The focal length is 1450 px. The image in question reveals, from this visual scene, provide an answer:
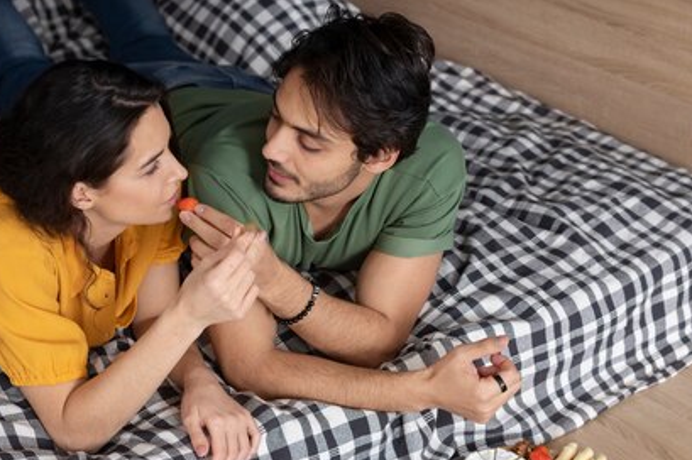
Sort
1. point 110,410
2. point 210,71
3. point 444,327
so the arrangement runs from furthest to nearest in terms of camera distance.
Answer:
point 210,71 > point 444,327 > point 110,410

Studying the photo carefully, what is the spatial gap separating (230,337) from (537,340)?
1.48 ft

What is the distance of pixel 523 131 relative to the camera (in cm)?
257

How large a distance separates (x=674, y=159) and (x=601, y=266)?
1.54 feet

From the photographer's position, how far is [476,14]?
286 centimetres

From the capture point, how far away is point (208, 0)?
2937mm

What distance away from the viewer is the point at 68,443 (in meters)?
1.75

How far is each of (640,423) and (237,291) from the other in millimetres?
712

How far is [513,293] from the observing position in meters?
2.09

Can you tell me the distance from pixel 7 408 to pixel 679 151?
4.26 feet

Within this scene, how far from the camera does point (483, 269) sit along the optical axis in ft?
7.06

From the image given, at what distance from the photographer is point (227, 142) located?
195cm

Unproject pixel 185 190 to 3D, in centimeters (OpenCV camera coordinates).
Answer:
(-22, -6, 202)

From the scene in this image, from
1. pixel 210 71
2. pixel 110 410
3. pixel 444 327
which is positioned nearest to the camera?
pixel 110 410

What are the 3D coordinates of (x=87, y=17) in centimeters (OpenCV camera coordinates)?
(-54, -44, 302)

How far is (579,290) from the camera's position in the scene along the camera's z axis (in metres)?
2.11

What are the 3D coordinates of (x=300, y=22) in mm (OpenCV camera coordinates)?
(-90, -407, 2840)

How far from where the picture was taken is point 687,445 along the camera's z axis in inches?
79.2

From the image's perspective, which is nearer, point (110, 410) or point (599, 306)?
point (110, 410)

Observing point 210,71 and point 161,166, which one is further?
point 210,71

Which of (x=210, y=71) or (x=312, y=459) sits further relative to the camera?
(x=210, y=71)

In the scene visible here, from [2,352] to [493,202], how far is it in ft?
2.98

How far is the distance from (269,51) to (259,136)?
2.85ft
